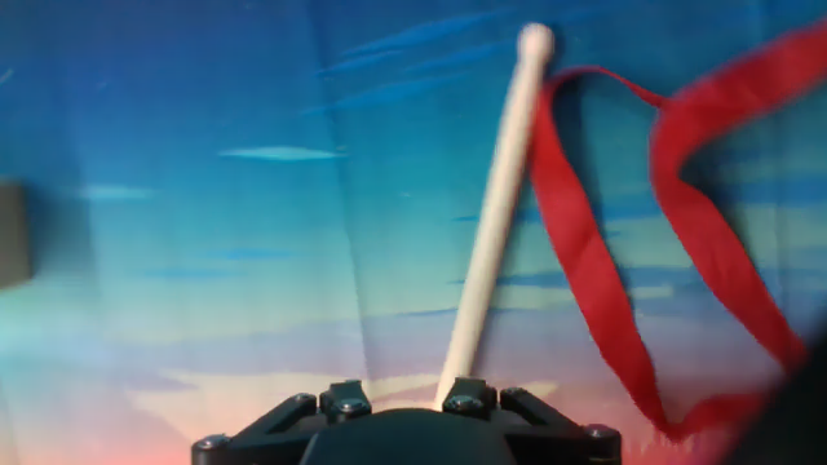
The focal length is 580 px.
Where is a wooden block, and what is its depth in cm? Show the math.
Location: (16, 257)
Edges: (16, 184), (16, 284)
Size in pixels = 284 - 184 = 100 px
Physical size ≈ 5.9 cm
Distance = focal length * physical size / size in pixels = 580 * 5.9 / 100 = 34.2 cm
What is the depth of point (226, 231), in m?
0.327
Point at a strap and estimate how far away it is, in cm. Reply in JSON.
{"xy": [773, 75], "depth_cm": 27.7}
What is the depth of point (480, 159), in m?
0.303
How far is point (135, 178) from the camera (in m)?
0.330
